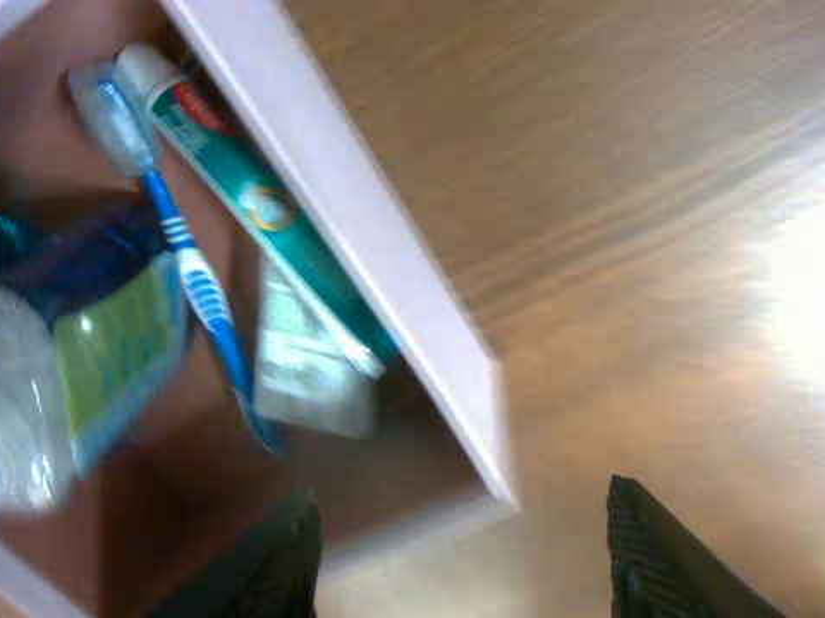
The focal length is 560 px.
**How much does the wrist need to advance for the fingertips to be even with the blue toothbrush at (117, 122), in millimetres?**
135mm.

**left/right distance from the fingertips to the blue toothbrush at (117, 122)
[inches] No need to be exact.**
5in left.

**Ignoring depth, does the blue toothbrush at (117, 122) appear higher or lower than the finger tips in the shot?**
Higher.

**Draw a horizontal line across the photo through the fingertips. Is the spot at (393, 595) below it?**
Yes.

